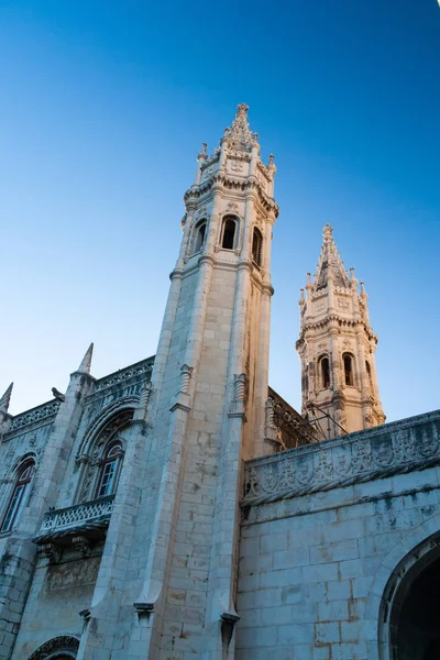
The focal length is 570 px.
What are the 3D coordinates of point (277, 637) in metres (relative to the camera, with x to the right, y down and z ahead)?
(1.16, 6.19, 11.45)

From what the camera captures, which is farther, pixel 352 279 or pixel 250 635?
pixel 352 279

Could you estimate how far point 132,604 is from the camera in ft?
40.1

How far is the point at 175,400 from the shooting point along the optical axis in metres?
15.1

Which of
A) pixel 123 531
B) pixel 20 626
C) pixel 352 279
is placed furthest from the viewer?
pixel 352 279

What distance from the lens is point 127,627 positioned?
12.0 metres

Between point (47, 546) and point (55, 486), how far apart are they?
7.66ft

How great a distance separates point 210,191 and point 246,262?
13.6 ft

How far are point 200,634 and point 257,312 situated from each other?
9.71 metres

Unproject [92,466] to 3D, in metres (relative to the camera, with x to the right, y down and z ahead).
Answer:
(-4.18, 4.50, 18.70)

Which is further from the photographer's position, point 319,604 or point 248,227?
point 248,227

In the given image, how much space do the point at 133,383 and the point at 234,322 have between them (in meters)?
4.72

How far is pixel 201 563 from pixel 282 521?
2011mm

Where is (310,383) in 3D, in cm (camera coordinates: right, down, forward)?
(443, 261, 2778)

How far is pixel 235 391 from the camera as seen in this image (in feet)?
49.5

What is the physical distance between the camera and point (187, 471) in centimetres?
1395

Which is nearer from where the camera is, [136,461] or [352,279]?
[136,461]

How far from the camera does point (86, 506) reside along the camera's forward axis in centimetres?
1612

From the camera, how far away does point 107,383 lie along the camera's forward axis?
2080cm

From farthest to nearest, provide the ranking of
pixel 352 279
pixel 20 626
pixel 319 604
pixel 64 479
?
pixel 352 279 > pixel 64 479 > pixel 20 626 > pixel 319 604

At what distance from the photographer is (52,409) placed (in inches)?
866

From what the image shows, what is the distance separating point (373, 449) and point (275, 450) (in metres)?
3.68

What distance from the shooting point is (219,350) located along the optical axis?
16.4m
